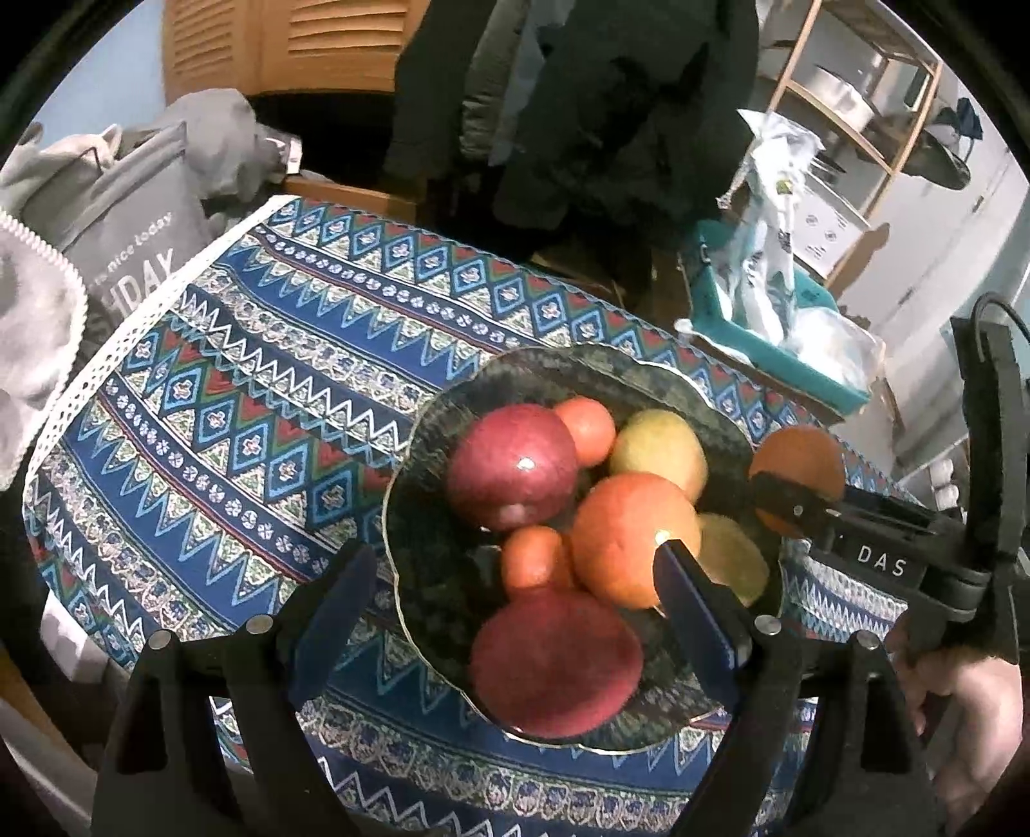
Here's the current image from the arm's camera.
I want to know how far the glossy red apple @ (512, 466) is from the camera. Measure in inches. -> 7.5 inches
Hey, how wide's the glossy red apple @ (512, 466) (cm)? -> 7.0 centimeters
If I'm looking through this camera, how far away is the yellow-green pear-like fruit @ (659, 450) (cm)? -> 21.4 centimeters
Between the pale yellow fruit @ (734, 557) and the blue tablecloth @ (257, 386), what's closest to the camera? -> The pale yellow fruit
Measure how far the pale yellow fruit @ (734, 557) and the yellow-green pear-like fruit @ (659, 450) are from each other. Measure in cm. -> 7.5 centimeters
